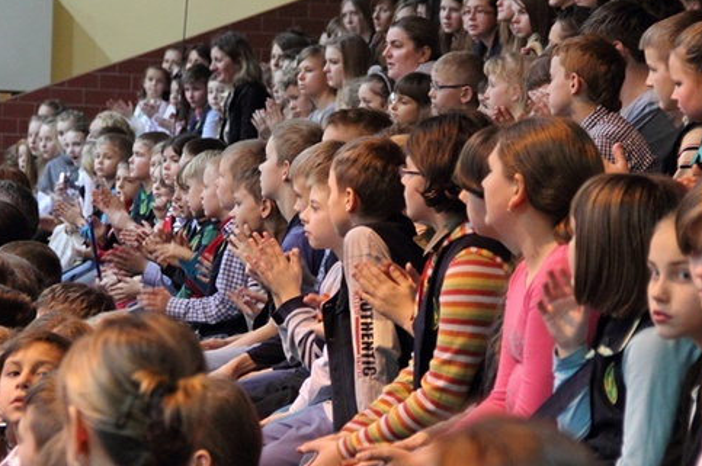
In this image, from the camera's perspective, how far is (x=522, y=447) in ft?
7.10

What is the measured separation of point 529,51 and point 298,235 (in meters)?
2.49

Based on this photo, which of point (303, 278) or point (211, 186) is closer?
point (303, 278)

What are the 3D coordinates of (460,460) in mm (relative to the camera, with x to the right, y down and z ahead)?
(86, 180, 2160)

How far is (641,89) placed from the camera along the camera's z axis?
817 centimetres

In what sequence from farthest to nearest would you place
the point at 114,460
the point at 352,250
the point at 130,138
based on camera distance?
the point at 130,138 → the point at 352,250 → the point at 114,460

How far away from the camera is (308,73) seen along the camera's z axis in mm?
12184

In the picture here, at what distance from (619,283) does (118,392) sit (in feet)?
4.40

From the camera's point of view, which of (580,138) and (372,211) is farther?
(372,211)

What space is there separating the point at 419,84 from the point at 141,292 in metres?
1.25

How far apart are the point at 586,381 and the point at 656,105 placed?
337 cm

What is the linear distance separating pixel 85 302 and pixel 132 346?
3.75m

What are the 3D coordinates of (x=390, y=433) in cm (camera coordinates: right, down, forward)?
(8, 41, 559)

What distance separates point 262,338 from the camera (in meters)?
8.37

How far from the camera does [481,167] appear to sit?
18.0 ft

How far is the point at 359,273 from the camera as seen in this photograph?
6.03 metres

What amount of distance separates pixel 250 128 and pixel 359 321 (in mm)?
7510

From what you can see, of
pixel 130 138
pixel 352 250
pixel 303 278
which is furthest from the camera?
pixel 130 138

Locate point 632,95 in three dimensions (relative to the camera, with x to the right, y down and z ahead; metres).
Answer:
(0.84, -0.41, 8.17)

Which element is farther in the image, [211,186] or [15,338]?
[211,186]

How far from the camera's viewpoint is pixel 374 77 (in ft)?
34.9

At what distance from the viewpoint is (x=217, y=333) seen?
30.1ft

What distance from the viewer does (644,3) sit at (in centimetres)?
910
